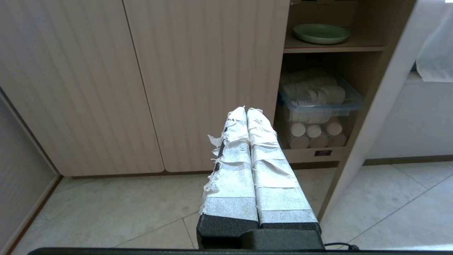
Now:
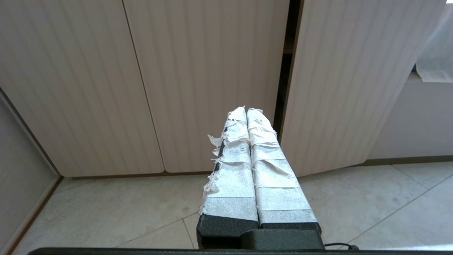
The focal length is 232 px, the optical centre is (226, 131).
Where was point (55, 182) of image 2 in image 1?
[55, 181]
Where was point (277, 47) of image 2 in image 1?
[277, 46]
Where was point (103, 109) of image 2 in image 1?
[103, 108]
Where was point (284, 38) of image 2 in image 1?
[284, 38]
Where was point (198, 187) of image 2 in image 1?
[198, 186]
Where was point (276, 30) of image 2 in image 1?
[276, 29]
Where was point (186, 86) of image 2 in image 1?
[186, 85]
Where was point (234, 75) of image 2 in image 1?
[234, 75]
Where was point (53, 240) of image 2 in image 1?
[53, 240]
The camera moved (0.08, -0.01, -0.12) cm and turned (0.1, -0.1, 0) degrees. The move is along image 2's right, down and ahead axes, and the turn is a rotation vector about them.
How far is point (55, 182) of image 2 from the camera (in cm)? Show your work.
Same point in image 1: (55, 181)
Lens distortion: small
With the camera's turn undone = (55, 181) rotated by (-0.1, 0.1, 0) degrees = (56, 181)
Parallax in x = 56 - 55 = 1 px, too small to triangulate
Depth by eye ≈ 96.4 cm
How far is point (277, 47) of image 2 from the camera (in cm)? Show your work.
Same point in image 1: (277, 46)
Lens distortion: small
With the camera's turn undone = (277, 46) rotated by (-0.1, 0.1, 0) degrees = (277, 46)
Parallax in y = 46 - 47 = -1 px, too small to triangulate
Depth by eye ≈ 65.6 cm
